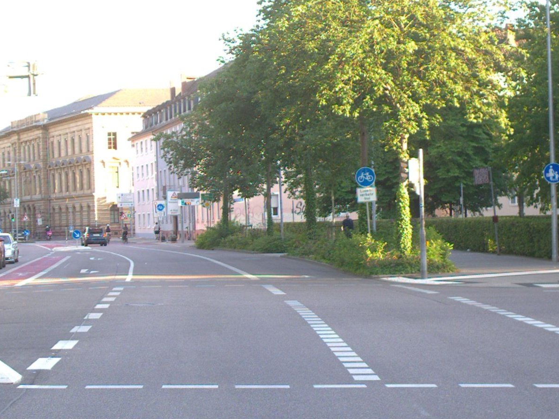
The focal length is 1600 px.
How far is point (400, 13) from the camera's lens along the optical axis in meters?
41.3

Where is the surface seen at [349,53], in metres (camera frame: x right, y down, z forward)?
(1.83, -4.04, 41.86)

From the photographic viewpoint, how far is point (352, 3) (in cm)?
4484

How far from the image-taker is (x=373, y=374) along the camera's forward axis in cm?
1647

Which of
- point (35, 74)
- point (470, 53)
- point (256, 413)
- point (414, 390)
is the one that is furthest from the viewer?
point (470, 53)

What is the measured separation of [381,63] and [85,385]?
26.8 metres

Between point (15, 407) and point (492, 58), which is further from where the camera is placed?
point (492, 58)

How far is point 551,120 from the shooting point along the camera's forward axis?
5261 centimetres

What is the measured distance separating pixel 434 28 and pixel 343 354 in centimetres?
2633

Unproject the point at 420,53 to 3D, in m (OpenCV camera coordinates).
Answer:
(3.64, -3.99, 41.59)

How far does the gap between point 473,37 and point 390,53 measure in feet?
9.19

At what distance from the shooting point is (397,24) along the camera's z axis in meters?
44.5

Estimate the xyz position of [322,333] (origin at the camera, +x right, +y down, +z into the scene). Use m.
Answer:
(0.60, 1.72, 22.37)

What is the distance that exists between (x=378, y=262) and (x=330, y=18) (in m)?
7.67

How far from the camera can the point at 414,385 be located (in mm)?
15418

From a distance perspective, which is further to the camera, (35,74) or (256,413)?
(35,74)

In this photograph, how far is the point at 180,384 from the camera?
1542cm

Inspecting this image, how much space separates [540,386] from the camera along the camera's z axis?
15.3m

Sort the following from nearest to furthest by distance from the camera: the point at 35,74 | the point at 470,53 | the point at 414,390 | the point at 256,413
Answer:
the point at 256,413 < the point at 414,390 < the point at 35,74 < the point at 470,53

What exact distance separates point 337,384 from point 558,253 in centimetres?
3587

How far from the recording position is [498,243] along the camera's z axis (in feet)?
195

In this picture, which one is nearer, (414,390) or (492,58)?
(414,390)

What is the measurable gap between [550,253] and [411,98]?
37.2 ft
